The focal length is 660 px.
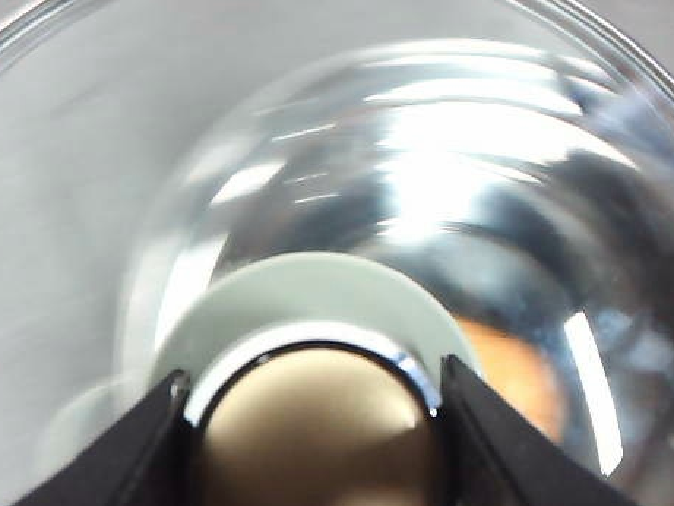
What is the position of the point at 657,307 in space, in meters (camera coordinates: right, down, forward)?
(0.101, 0.017, 0.213)

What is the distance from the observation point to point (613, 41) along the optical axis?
0.553ft

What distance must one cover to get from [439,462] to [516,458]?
18 millimetres

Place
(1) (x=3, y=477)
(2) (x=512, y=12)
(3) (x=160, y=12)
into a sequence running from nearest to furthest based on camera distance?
(2) (x=512, y=12) → (1) (x=3, y=477) → (3) (x=160, y=12)

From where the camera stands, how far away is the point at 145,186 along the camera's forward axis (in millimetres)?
386

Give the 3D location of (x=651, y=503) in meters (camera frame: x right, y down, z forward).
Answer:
(0.100, 0.080, 0.218)

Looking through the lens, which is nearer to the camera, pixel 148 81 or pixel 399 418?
pixel 399 418

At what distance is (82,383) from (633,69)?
1.052 feet

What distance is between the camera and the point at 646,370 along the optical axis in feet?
0.745

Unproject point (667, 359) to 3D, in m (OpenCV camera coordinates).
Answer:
(0.105, 0.034, 0.216)

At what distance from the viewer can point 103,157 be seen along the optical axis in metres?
0.388

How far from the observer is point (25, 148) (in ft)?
1.279

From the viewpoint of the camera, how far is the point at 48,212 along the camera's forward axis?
0.385 m

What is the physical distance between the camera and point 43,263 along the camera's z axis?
1.252 ft

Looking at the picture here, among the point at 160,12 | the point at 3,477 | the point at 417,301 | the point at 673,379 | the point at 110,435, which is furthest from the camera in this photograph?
the point at 160,12

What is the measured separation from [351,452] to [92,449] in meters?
0.035

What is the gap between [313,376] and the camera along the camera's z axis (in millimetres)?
99

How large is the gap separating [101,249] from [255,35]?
15.6 cm

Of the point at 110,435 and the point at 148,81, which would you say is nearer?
the point at 110,435

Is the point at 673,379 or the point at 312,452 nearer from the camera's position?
the point at 312,452

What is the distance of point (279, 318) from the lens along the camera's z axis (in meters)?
0.112

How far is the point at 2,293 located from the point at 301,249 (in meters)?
0.221
